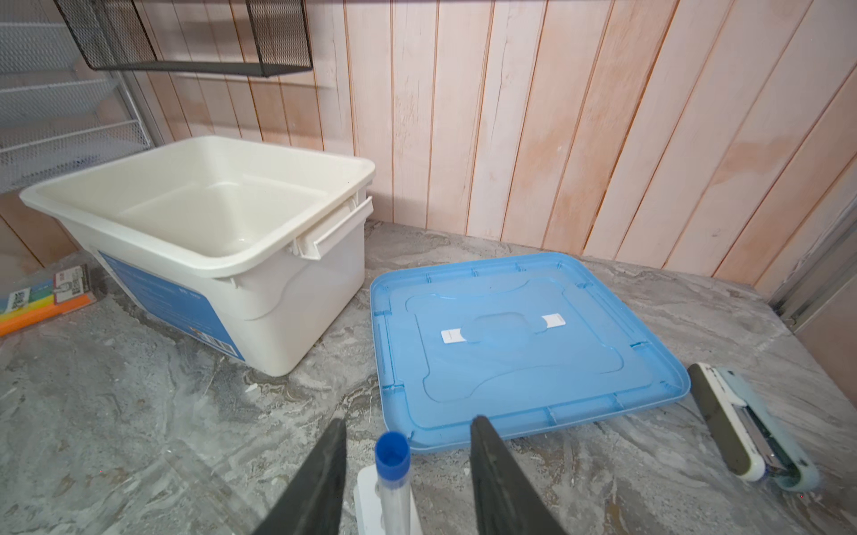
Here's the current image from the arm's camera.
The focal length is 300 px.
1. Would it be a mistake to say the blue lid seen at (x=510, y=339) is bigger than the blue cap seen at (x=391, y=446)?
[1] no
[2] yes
1
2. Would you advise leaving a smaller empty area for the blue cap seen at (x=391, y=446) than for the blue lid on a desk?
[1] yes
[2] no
1
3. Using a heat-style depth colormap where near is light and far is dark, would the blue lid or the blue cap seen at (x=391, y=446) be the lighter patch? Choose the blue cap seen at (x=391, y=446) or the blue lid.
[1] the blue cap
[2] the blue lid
1
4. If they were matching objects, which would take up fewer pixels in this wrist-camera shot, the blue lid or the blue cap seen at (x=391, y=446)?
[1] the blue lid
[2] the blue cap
1
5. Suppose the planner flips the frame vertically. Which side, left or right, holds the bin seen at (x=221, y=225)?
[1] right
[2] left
2
